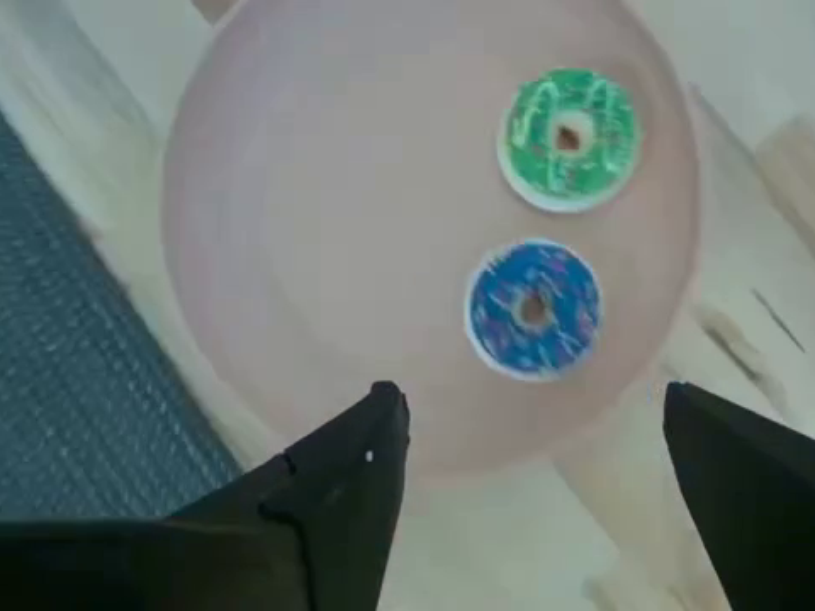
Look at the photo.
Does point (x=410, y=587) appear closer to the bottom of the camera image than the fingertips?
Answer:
yes
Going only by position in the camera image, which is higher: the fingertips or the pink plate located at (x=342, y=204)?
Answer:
the pink plate located at (x=342, y=204)
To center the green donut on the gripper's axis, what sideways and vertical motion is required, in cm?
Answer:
1.9 cm to the right, 4.7 cm up
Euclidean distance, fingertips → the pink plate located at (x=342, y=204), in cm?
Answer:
13.6 cm
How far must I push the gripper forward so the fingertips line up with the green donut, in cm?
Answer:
10.1 cm
